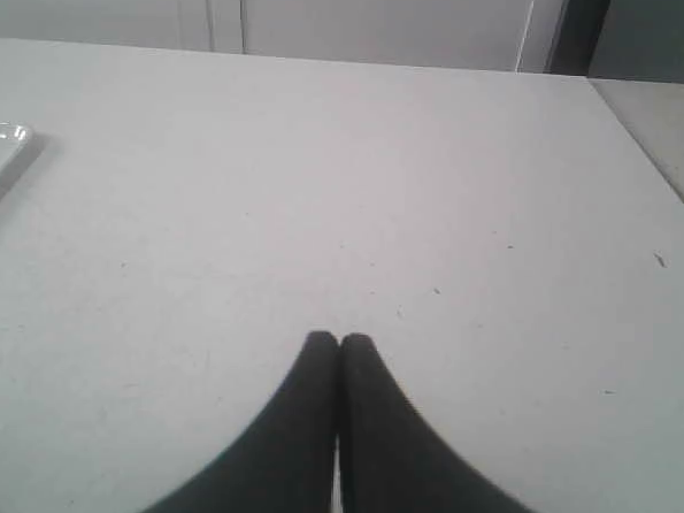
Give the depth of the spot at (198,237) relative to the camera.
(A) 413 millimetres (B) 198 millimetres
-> (A) 413 millimetres
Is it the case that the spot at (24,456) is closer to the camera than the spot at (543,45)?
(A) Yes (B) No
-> (A) Yes
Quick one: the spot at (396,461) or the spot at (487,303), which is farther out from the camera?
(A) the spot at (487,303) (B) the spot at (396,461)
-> (A) the spot at (487,303)
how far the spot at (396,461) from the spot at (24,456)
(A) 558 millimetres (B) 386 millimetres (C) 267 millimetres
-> (C) 267 millimetres
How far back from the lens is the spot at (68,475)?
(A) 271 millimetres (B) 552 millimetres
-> (A) 271 millimetres
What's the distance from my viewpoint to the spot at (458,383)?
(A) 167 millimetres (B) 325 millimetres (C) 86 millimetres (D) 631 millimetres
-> (B) 325 millimetres
